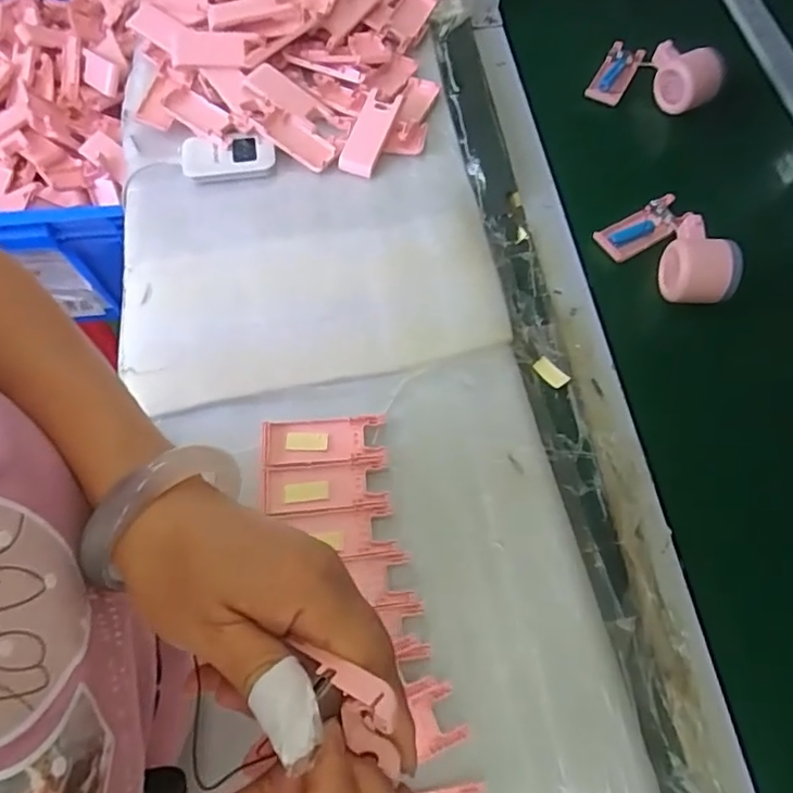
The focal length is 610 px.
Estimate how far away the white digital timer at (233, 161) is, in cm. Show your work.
Endpoints: (180, 158), (275, 157)
Actual size ≈ 10.1 cm
Size in the image = √((275 - 180)² + (158 - 157)²) = 95 px
Distance from the camera = focal length × actual size / size in the image = 610 × 10.1 / 95 = 64.9 cm
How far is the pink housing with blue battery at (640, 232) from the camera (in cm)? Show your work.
Endpoints: (594, 241), (675, 196)
Actual size ≈ 9.4 cm
Size in the image = √((675 - 594)² + (241 - 196)²) = 93 px
Distance from the camera = focal length × actual size / size in the image = 610 × 9.4 / 93 = 61.7 cm
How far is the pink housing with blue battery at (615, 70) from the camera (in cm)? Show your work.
Endpoints: (639, 49), (605, 105)
Actual size ≈ 7.7 cm
Size in the image = √((639 - 605)² + (105 - 49)²) = 66 px
Distance from the camera = focal length × actual size / size in the image = 610 × 7.7 / 66 = 71.2 cm
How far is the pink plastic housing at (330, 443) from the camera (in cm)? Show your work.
Endpoints: (261, 456), (383, 447)
Actual size ≈ 10.3 cm
Size in the image = √((383 - 261)² + (456 - 447)²) = 122 px
Distance from the camera = focal length × actual size / size in the image = 610 × 10.3 / 122 = 51.5 cm
